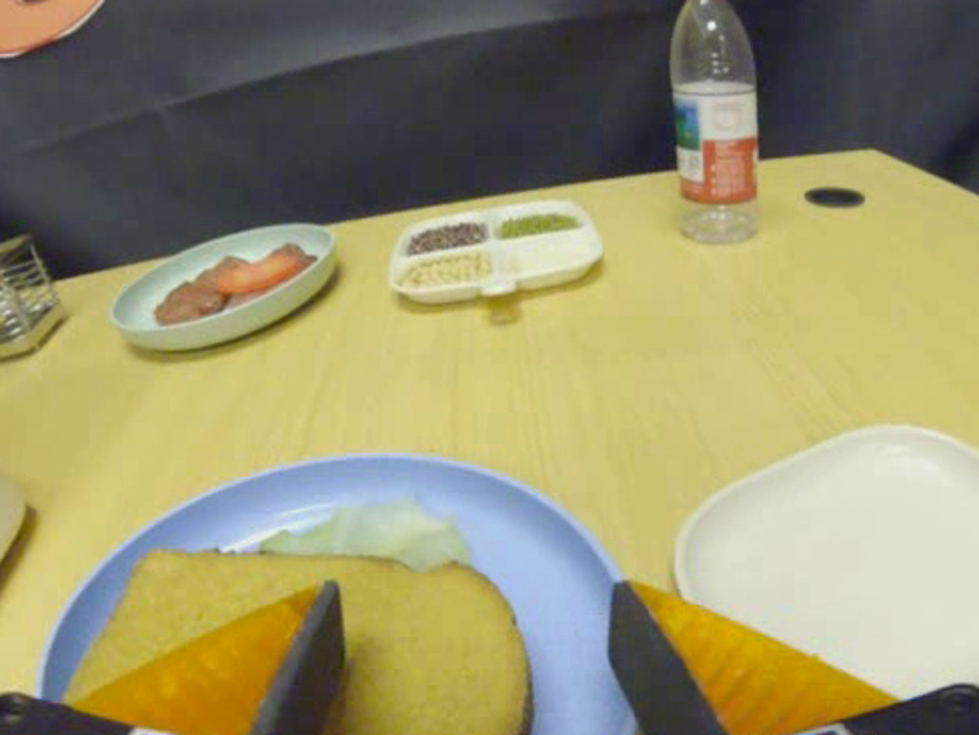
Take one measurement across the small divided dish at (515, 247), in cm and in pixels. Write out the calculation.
Actual size: about 16.6 cm
Edge pixels: (389, 268), (599, 236)
Size in pixels = sqrt((599 - 389)^2 + (268 - 236)^2) = 212 px
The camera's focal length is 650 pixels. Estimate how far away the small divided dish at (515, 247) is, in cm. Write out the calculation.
Depth = focal length * actual size / size in pixels = 650 * 16.6 / 212 = 50.9 cm
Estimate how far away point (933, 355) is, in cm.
30.1
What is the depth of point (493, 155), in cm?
77.6
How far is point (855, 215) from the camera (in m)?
0.50
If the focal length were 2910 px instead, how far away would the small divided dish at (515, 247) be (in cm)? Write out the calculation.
Depth = focal length * actual size / size in pixels = 2910 * 16.6 / 212 = 227.9 cm
